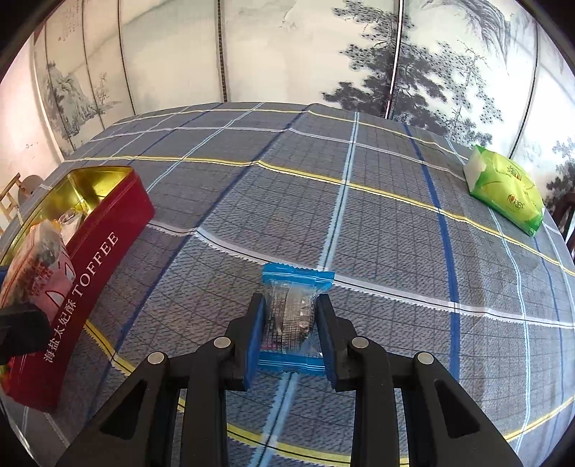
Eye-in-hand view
Prompt: Verify: the surface at column 130, row 240 has smaller depth from the camera than the surface at column 331, row 351. Yes or no?
Response: No.

Prompt: In terms of distance to the camera, which is greater: the blue wrapper or the surface at column 187, row 373?
Response: It's the blue wrapper.

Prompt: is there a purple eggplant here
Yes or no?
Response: No.

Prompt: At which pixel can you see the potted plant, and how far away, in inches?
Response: This image doesn't seem to have a potted plant in it.

Prompt: What distance is the painted folding screen near column 288, row 54 from the camera at (inches)? Roughly is fine.
Response: 17in, roughly.

Prompt: For my depth test, please say which of the surface at column 326, row 355 and the surface at column 177, row 288 is the farther object.
Response: The surface at column 177, row 288 sits farther back.

